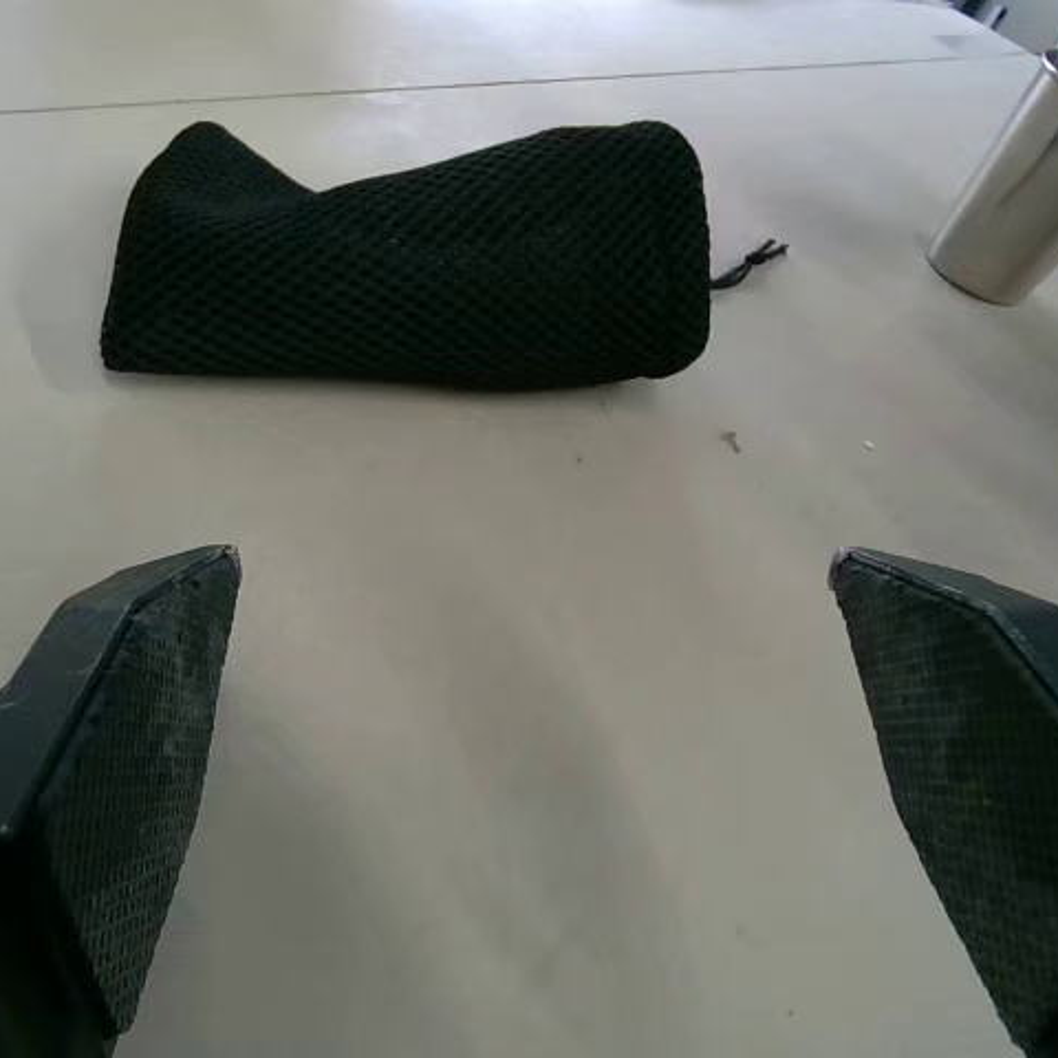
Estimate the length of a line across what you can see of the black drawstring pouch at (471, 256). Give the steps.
Actual size ≈ 14.1 cm
Opposite edges: (117, 258), (705, 255)
Size in the image = √((705 - 117)² + (258 - 255)²) = 588 px
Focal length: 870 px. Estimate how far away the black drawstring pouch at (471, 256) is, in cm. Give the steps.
Depth = focal length · actual size / size in the image = 870 · 14.1 / 588 = 20.9 cm
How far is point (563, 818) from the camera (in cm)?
14.6
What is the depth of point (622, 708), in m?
0.16
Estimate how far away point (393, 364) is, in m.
0.20
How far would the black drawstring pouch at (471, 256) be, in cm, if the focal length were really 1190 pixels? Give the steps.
Depth = focal length · actual size / size in the image = 1190 · 14.1 / 588 = 28.5 cm
